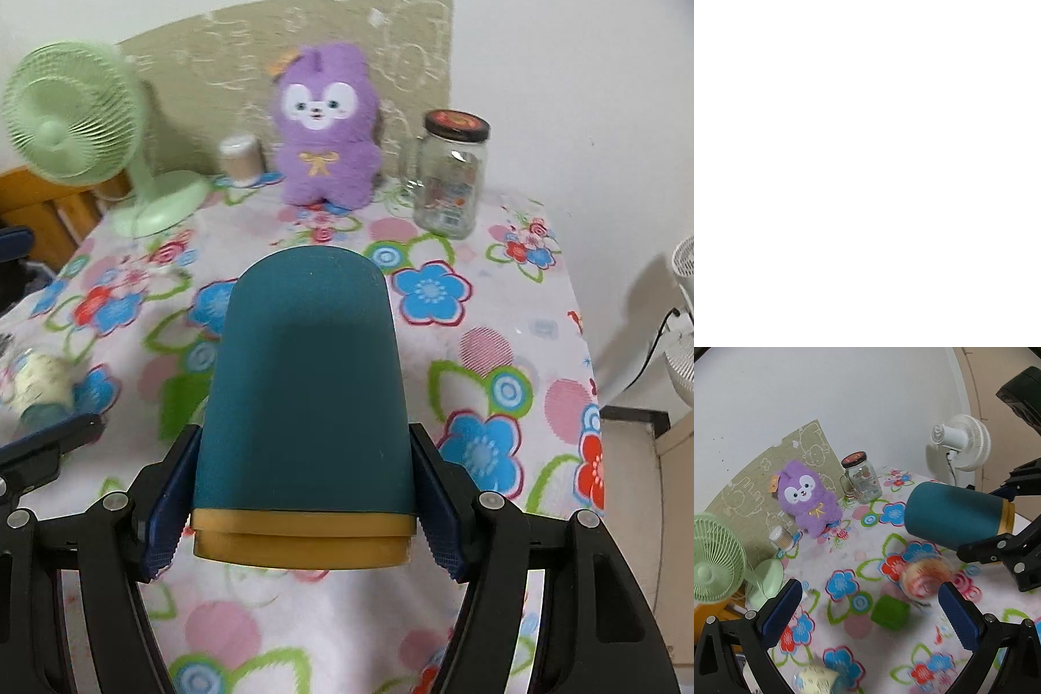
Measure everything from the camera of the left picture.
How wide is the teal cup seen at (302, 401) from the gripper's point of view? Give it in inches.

Just about 2.3 in.

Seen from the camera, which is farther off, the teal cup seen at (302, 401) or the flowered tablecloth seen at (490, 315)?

Probably the flowered tablecloth.

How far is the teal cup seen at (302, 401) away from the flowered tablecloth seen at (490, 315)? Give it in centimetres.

Around 29.5 cm, point to point.

